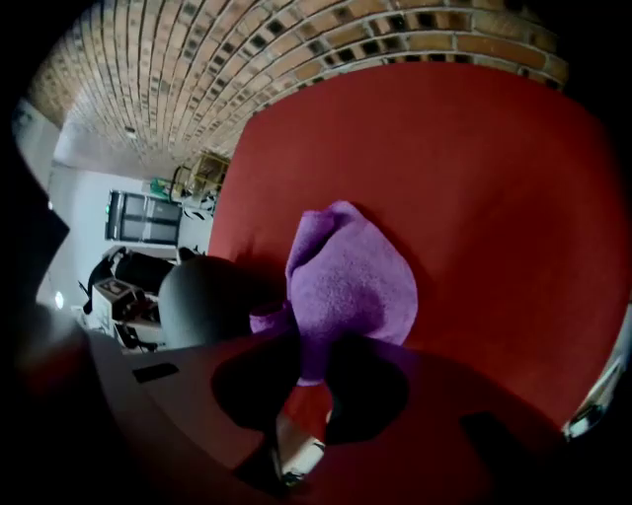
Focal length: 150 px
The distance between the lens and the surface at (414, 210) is 5 in.
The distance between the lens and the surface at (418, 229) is 5 in.
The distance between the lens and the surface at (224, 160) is 48 in.
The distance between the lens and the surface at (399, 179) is 5 in.
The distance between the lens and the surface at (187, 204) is 67 in.
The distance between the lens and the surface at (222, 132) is 30 in.
